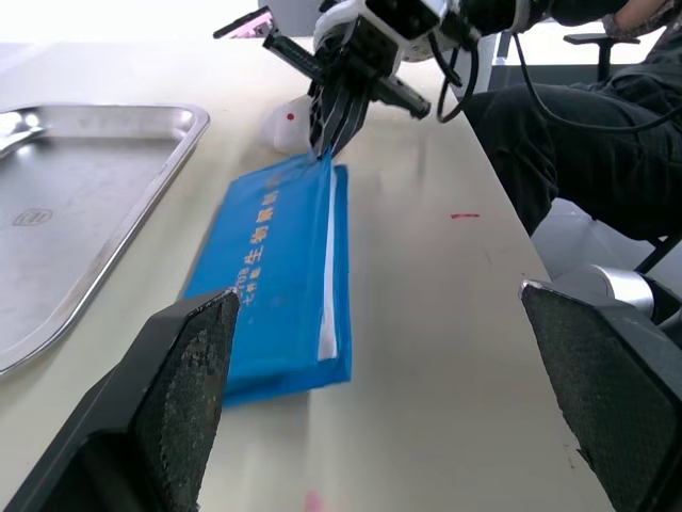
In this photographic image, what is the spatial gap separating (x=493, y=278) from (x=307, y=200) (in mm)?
124

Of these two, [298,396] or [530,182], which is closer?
[298,396]

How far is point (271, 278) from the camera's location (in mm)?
217

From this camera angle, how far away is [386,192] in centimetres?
33.2

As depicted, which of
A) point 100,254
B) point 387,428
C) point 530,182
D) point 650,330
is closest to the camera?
point 650,330

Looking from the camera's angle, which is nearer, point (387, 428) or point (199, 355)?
point (199, 355)

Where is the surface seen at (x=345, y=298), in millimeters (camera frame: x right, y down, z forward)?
(3, 22, 222)

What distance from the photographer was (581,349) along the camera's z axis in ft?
0.257

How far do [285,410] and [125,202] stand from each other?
0.681ft

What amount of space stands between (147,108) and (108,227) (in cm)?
14.4

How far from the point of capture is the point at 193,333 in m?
0.074

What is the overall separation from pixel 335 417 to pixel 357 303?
71 millimetres

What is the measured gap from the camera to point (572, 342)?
8.1cm

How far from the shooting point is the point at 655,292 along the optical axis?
363 mm

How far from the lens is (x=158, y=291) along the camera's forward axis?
0.836 feet

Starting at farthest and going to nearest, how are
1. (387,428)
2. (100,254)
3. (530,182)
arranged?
(530,182)
(100,254)
(387,428)

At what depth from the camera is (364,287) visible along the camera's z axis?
0.834ft

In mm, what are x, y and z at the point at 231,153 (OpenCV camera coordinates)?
(-97, -92, 374)

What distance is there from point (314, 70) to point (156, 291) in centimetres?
18.5

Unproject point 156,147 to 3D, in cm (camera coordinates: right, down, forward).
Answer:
(-16.4, -9.6, 37.0)

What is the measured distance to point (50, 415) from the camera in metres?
0.192

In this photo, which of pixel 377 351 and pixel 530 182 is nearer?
pixel 377 351

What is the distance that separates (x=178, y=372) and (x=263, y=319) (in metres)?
0.127
